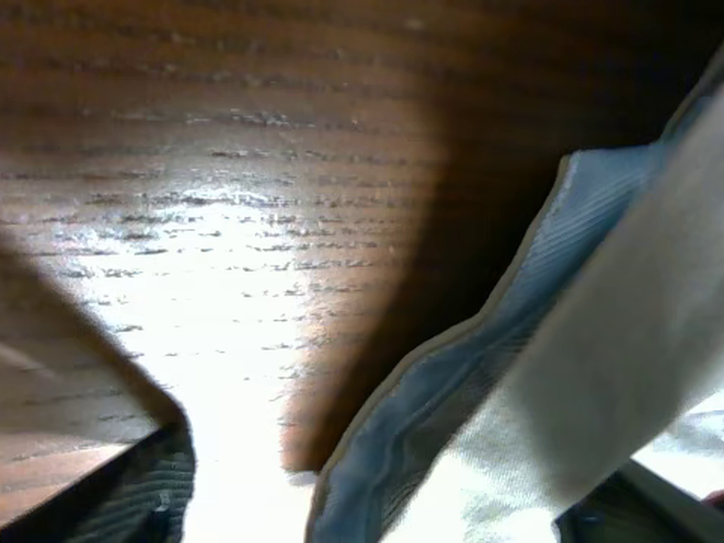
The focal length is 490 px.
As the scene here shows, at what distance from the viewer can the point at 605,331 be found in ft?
0.27

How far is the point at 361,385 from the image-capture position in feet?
0.35

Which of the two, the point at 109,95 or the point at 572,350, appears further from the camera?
the point at 572,350

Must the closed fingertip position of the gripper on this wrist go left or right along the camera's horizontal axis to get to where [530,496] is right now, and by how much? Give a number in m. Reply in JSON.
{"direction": "right", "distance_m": 0.031}

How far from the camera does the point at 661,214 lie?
8.0cm

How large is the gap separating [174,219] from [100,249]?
0.035 ft

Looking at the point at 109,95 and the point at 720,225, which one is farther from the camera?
the point at 720,225

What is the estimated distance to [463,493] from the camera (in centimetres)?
9.2

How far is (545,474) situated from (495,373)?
0.067 feet

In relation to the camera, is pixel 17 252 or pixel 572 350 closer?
pixel 17 252

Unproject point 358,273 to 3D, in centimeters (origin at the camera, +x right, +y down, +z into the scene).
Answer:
(-0.1, 0.0, 8.6)

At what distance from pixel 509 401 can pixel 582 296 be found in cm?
2.2

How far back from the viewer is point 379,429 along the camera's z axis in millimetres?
100

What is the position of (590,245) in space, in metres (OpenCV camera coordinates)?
(0.039, -0.005, 0.084)

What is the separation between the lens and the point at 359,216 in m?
0.08

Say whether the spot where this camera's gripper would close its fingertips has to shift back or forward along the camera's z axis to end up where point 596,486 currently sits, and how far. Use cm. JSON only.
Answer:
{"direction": "back", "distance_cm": 2.4}

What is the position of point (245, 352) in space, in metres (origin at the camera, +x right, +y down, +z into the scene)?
(-0.021, 0.014, 0.088)

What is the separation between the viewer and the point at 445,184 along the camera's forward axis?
81 mm

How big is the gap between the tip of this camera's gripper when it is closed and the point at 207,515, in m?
0.05

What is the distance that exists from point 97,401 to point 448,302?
0.07 metres

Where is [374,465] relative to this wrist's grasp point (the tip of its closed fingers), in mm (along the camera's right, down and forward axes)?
(3, 7, 8)

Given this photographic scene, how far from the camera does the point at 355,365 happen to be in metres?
0.10

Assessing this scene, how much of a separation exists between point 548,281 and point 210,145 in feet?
0.20

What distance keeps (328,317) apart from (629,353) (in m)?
0.05

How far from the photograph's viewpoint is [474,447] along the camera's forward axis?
8.7 cm
